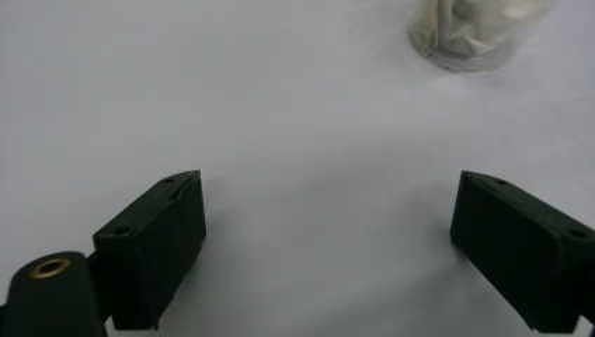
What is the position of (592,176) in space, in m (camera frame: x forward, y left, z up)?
(0.113, -0.110, -0.003)

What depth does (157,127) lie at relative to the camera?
0.419 ft

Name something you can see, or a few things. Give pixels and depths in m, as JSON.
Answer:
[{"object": "cup", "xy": [482, 31], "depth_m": 0.129}]

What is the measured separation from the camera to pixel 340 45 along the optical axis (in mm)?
149

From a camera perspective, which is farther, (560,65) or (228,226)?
(560,65)

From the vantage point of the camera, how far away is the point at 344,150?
120 millimetres

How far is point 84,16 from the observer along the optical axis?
0.165m

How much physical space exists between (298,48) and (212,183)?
7.9cm

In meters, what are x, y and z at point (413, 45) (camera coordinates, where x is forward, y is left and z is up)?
(0.148, -0.056, 0.060)

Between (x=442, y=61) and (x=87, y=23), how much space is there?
183mm

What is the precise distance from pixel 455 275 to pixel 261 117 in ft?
0.302

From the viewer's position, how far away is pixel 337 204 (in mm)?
110

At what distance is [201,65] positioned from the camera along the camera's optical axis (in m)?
0.145

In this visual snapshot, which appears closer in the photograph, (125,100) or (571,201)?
(571,201)

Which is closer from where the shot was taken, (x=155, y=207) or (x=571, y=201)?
(x=155, y=207)

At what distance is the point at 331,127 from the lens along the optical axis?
12.6 cm

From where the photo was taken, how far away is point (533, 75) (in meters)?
0.137

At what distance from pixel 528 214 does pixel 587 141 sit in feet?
0.293
